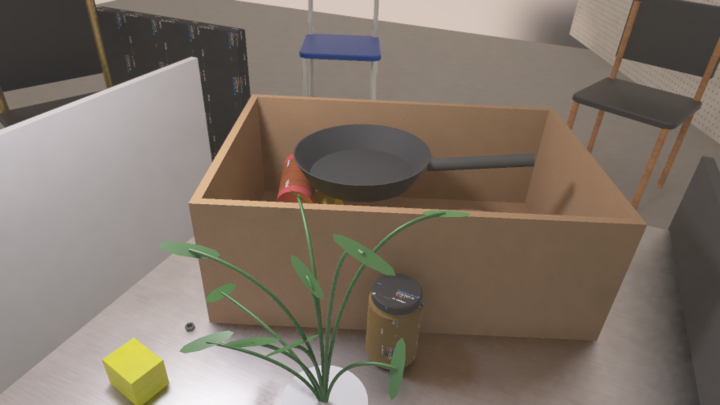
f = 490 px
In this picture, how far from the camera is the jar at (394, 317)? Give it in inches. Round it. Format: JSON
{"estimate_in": 25}
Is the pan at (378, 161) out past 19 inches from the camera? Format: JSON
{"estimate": true}
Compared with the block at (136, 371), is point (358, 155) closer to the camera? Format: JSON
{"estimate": false}
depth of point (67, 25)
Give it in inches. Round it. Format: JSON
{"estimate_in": 73}
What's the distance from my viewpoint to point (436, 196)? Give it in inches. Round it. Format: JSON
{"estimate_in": 43}
